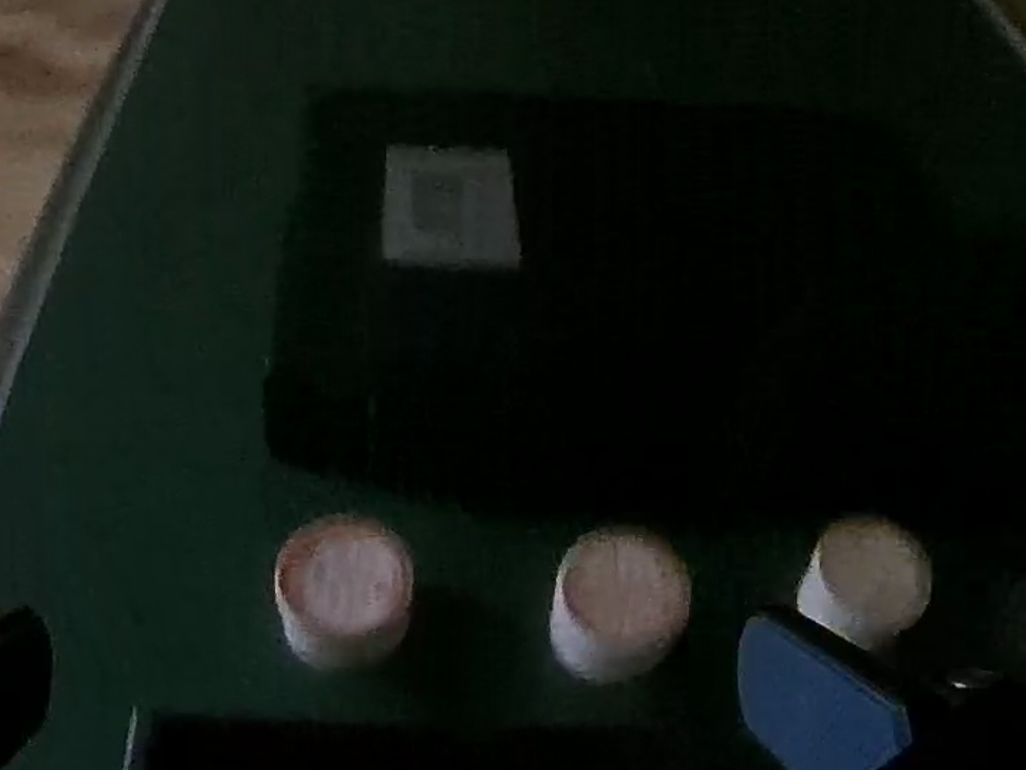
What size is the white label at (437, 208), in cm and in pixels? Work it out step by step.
True size ≈ 4.8 cm
Opposite edges: (382, 206), (515, 211)
Size in the image = sqrt((515 - 382)^2 + (211 - 206)^2) = 133 px
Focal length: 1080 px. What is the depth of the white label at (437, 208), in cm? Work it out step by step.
Depth = focal length * true size / size in the image = 1080 * 4.8 / 133 = 39.0 cm
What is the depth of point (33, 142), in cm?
51.7
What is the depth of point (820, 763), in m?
0.10
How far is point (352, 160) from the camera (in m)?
0.41
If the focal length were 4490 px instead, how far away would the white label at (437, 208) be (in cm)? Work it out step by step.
Depth = focal length * true size / size in the image = 4490 * 4.8 / 133 = 162.0 cm
